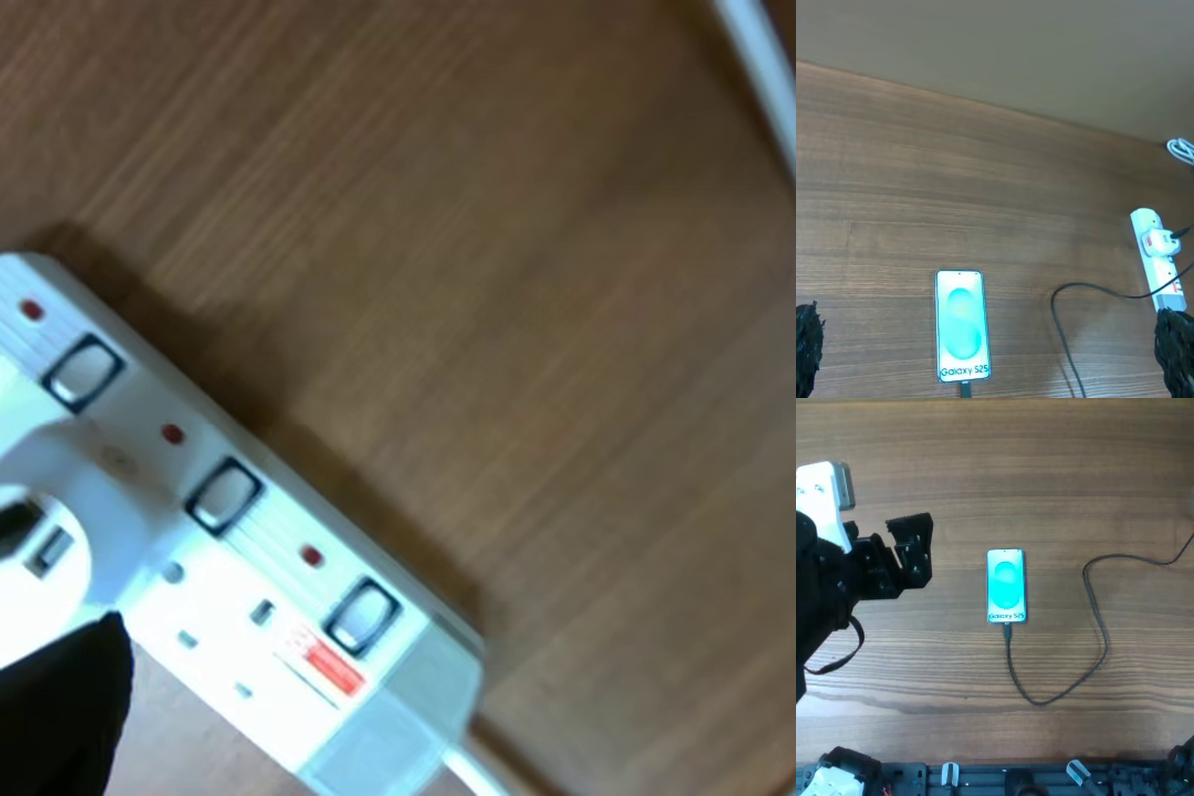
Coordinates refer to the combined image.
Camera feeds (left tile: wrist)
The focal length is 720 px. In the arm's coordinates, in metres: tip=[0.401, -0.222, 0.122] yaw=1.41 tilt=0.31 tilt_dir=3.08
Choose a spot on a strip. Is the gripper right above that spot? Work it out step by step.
Strip: at (231, 580)
Spot straight below the gripper: (493, 458)
Offset right in the image: about -0.076 m
Offset up in the image: about -0.033 m
Image right, in the arm's axes = (cos(yaw), sin(yaw)) = (cos(1.41), sin(1.41)) = (0.160, 0.987)
Image up, in the arm's axes = (-sin(yaw), cos(yaw)) = (-0.987, 0.160)
Move = offset right * image right + offset up * image up = -0.076 * (0.160, 0.987) + (-0.033) * (-0.987, 0.160) = (0.020, -0.080) m
Target = tip + move = (0.401, -0.222) + (0.020, -0.080) = (0.421, -0.302) m
Length of the move = sqrt(0.020^2 + (-0.080)^2) = 0.082 m
Lined up (within 0.02 m)? 0.082 >= 0.02, so no
